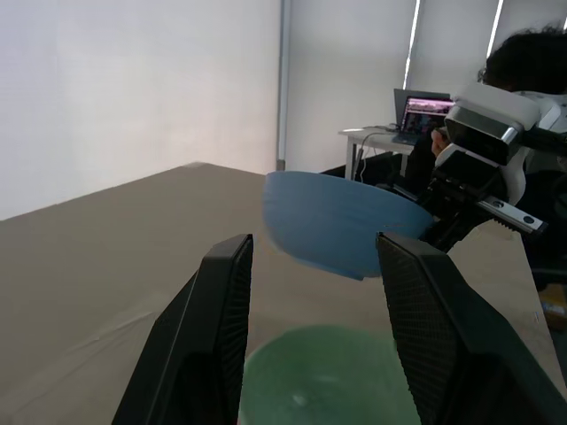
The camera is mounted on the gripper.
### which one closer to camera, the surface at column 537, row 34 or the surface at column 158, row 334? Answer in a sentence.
Of the two, the surface at column 537, row 34 and the surface at column 158, row 334, the one nearest the camera is the surface at column 158, row 334.

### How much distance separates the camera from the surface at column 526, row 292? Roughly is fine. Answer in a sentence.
The depth of the surface at column 526, row 292 is 431 mm.

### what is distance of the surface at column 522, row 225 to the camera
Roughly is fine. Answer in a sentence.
Seen from the camera, the surface at column 522, row 225 lies at a depth of 224 mm.

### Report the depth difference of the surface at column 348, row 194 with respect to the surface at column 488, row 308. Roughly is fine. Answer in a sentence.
Relative to the camera, the surface at column 348, row 194 is deeper than the surface at column 488, row 308 by 145 mm.

